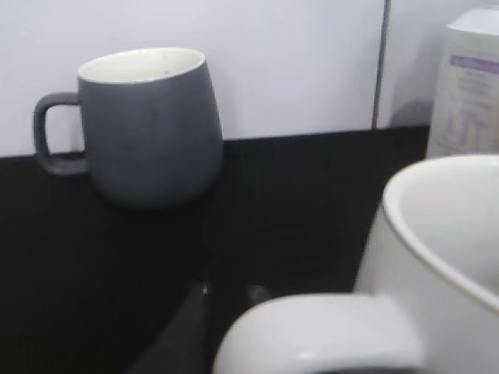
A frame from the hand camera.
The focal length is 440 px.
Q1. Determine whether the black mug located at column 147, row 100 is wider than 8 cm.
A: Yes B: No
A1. A

